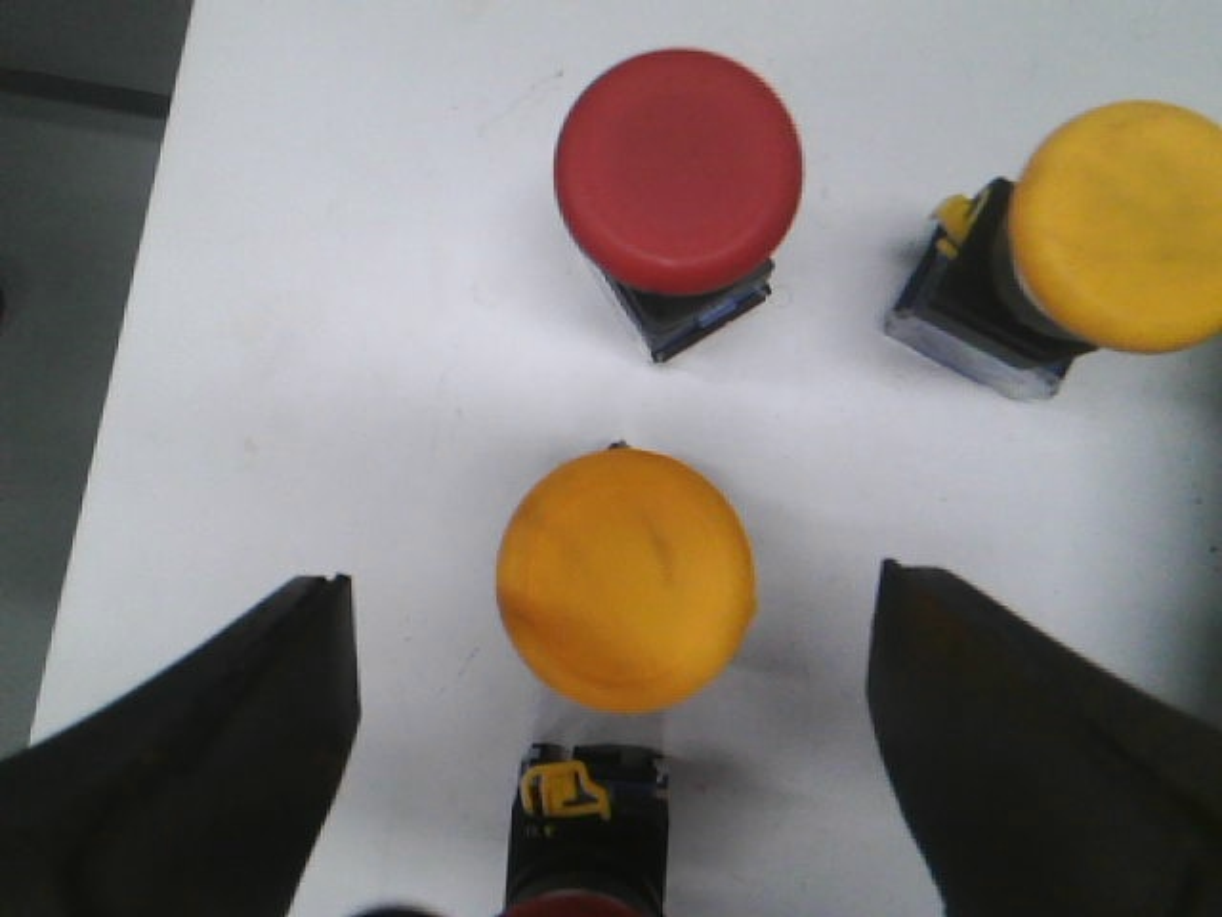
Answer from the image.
<question>Planning a pinch grasp on the bright red button at (676, 151): how wide is it, in cm?</question>
<answer>Just about 3.7 centimeters.</answer>
<question>How far is the bright red button at (676, 151) from me, looking through this camera, in cm?</question>
<answer>That's 14.3 centimeters.</answer>
